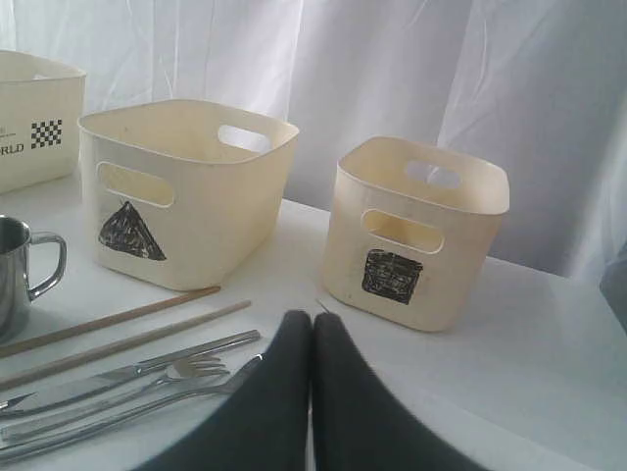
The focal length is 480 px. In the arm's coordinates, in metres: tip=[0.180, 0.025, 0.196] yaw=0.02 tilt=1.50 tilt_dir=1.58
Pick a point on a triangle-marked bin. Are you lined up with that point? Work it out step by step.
Triangle-marked bin: pixel (180, 191)
Where the gripper would land, going straight down: below the picture
Gap right in the picture ≈ -0.107 m
Gap up in the picture ≈ 0.327 m
Picture right, in the arm's axes = (cos(yaw), sin(yaw)) = (cos(0.02), sin(0.02)) = (1.000, 0.020)
Picture up, in the arm's axes = (-sin(yaw), cos(yaw)) = (-0.020, 1.000)
Move = gap right · picture right + gap up · picture up = -0.107 · (1.000, 0.020) + 0.327 · (-0.020, 1.000) = (-0.114, 0.325) m
Goal = tip + move = (0.180, 0.025) + (-0.114, 0.325) = (0.066, 0.350) m
Length of the move = √((-0.114)² + 0.325²) = 0.344 m
Lined up (within 0.02 m)? 0.344 ≥ 0.02, so no
